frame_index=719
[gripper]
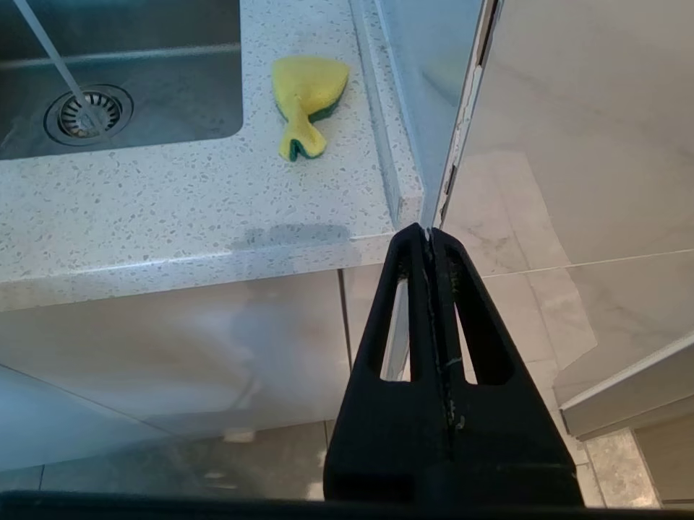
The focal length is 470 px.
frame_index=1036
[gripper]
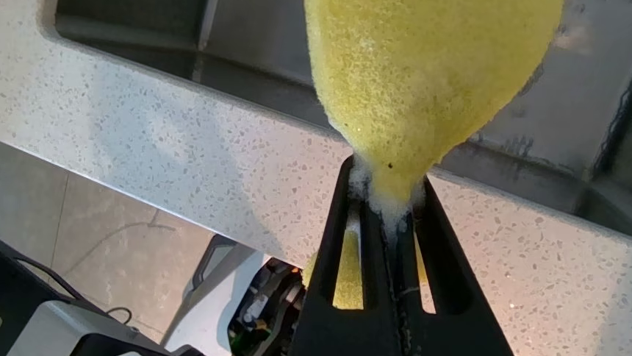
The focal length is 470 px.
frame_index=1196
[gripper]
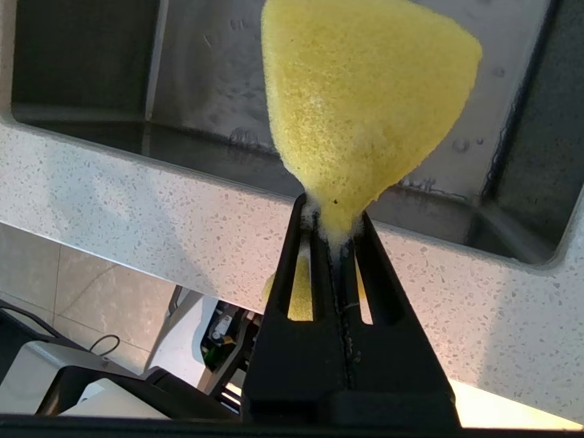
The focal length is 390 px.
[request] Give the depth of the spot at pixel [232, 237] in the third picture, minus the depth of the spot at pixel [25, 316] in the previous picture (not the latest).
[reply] -12.1 cm
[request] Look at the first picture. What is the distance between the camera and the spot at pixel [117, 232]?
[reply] 32.1 cm
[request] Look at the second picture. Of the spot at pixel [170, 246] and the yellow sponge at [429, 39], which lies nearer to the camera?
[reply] the yellow sponge at [429, 39]
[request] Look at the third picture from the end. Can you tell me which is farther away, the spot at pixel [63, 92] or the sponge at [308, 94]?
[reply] the spot at pixel [63, 92]
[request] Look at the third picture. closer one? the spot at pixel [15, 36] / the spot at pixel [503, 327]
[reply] the spot at pixel [503, 327]
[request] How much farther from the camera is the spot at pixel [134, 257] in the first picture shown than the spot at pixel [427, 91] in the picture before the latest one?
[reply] 21.7 cm
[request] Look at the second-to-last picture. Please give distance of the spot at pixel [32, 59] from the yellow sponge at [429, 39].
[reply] 41.5 cm
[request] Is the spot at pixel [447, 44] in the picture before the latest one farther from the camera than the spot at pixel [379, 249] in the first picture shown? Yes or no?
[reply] no
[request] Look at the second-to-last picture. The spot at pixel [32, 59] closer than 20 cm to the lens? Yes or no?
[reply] no
